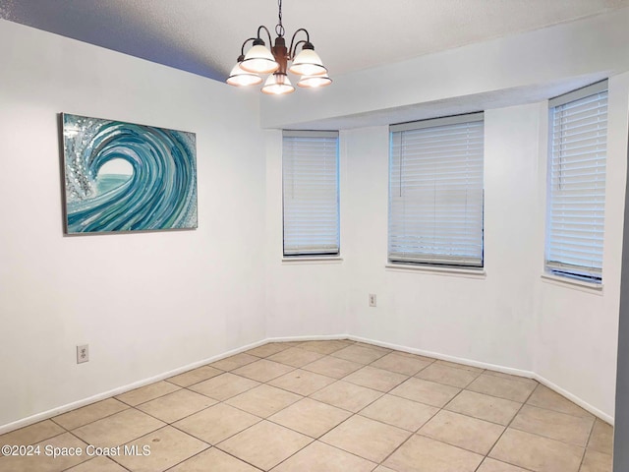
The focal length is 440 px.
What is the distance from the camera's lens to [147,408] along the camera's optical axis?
9.75ft

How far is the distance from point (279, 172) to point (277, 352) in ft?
5.72

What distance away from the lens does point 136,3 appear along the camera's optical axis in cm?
260

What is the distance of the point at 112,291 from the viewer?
10.3ft

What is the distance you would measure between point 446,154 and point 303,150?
1.40m

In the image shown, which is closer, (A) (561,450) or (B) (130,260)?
(A) (561,450)

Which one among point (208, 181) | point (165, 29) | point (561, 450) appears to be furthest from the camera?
point (208, 181)

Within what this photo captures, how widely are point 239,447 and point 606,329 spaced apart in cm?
236

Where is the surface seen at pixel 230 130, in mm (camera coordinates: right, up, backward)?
(-757, 952, -3982)

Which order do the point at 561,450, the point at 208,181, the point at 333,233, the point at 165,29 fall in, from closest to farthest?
the point at 561,450
the point at 165,29
the point at 208,181
the point at 333,233

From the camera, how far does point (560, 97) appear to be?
10.4 feet

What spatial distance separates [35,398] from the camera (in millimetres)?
2752

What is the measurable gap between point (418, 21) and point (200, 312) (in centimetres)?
278

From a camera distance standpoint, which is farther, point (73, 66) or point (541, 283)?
point (541, 283)

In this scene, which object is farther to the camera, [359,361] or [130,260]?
[359,361]

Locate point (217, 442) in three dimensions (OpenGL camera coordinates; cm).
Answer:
(-56, -119, -254)

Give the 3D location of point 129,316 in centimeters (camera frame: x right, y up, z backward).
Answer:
(-137, -59, -326)

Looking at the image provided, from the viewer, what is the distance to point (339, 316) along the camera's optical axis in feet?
14.9

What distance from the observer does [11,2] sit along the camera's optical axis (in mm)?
2607

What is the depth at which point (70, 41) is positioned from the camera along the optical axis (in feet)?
9.37

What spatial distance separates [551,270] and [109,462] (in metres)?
3.20

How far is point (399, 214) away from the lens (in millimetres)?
4215

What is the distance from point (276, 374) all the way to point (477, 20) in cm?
295
